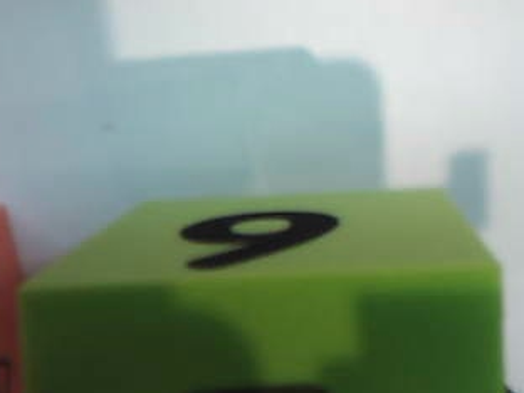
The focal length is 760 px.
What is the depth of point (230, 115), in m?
0.147
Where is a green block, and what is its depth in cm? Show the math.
Pixel: (224, 346)
Opposite edges: (26, 344), (499, 344)
Span in the image = 499 - 26 = 473 px
True span ≈ 4.9 cm
Distance from the camera = focal length * true span / span in the image = 760 * 4.9 / 473 = 7.9 cm
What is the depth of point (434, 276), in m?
0.081
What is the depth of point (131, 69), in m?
0.141
